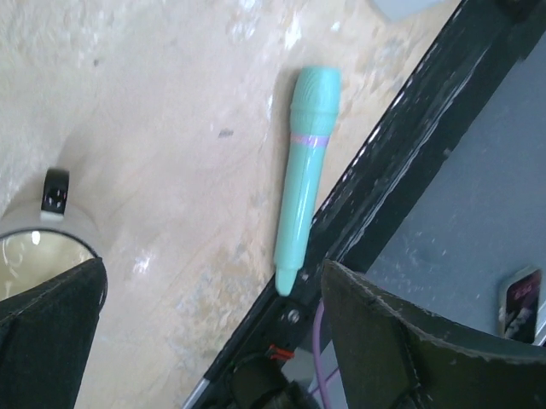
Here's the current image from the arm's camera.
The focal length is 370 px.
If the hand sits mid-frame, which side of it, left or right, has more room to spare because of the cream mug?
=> Right
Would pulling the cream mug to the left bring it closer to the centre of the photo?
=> No
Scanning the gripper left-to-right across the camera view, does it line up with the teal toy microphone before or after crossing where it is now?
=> After
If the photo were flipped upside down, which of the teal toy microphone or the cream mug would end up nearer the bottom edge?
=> The teal toy microphone
